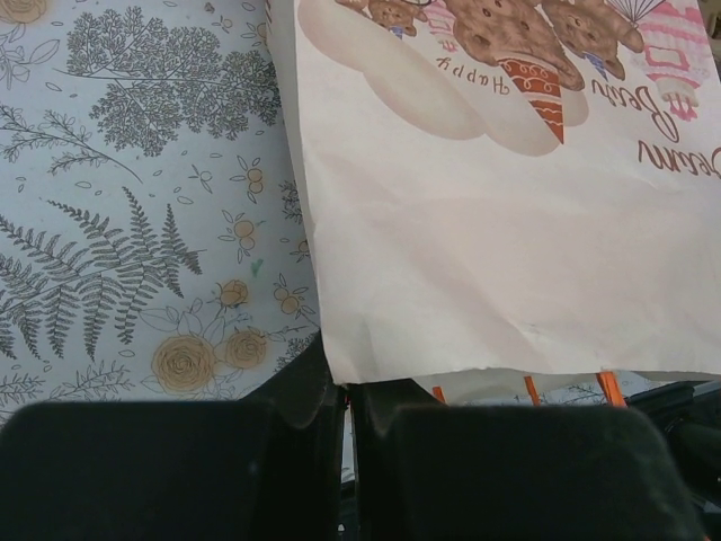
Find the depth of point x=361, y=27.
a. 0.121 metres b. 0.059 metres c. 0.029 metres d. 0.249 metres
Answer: a.
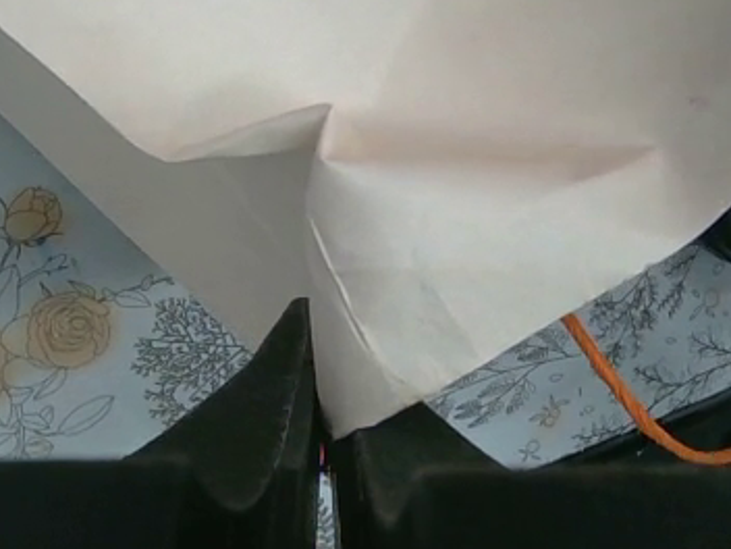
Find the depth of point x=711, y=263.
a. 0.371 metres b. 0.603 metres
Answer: a.
